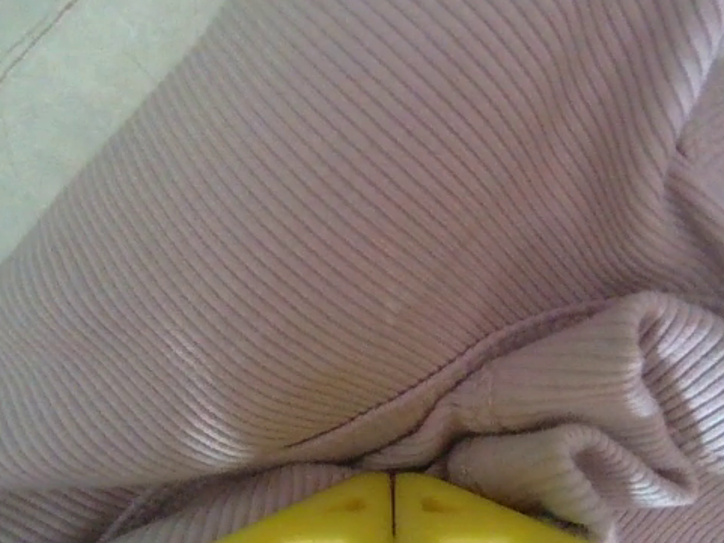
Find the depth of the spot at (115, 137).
~8.6 cm
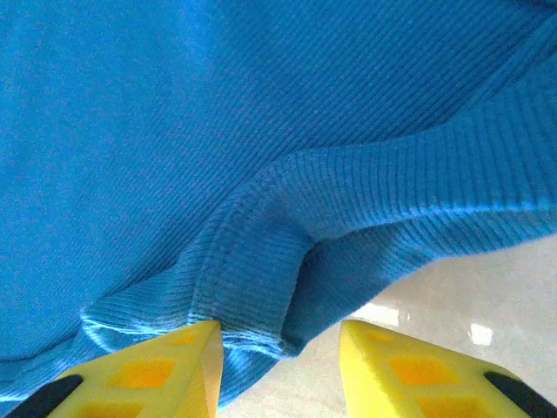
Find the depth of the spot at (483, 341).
~9.6 cm
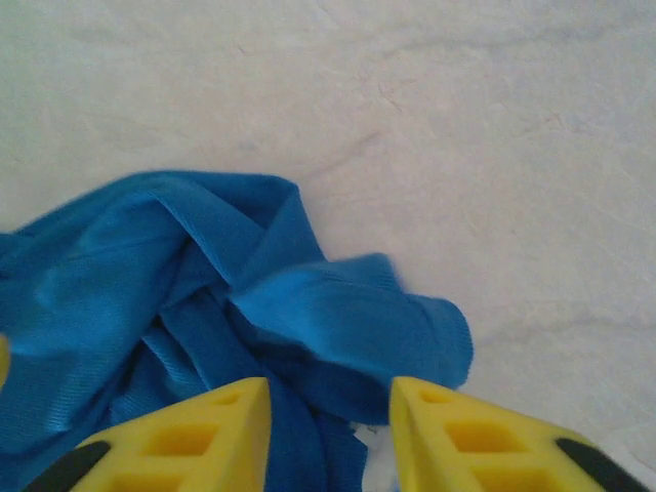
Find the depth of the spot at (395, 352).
~14.5 cm
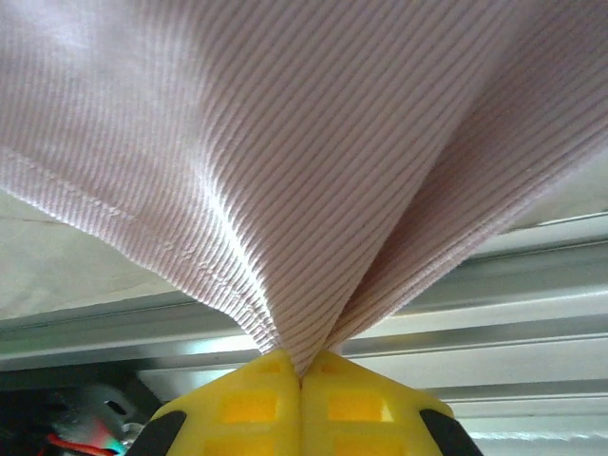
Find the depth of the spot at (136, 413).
~16.7 cm
